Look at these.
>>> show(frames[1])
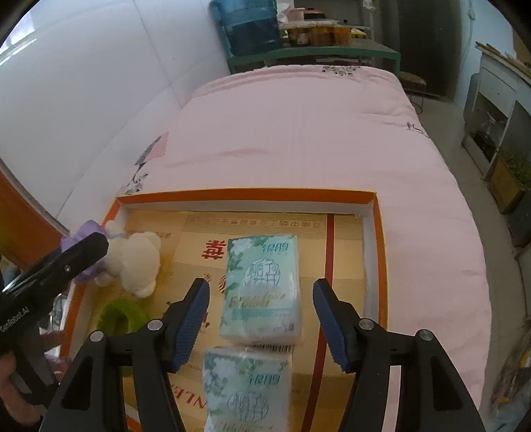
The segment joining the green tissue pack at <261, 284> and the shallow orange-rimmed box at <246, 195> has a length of 8.5 cm.
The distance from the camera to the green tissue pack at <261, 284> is 13.3 cm.
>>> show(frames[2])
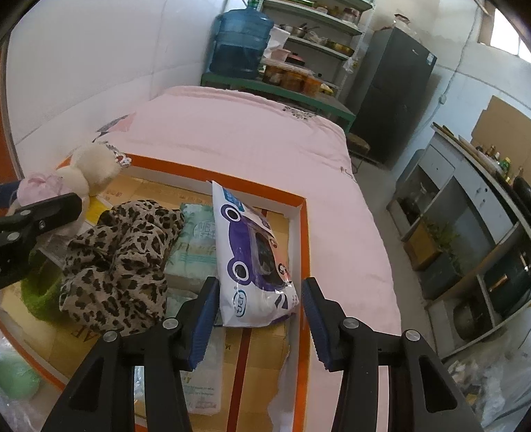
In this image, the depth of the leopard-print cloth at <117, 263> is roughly 9.1 cm.
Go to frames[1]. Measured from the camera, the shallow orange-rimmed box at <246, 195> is 18.9 cm away.
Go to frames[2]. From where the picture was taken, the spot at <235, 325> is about 10.8 cm away.
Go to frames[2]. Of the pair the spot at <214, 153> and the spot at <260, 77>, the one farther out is the spot at <260, 77>.
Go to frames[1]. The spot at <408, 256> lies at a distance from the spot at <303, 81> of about 40.0 cm.
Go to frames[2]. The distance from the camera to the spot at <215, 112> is 42.3 cm.
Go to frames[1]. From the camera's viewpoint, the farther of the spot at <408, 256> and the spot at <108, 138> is the spot at <108, 138>.
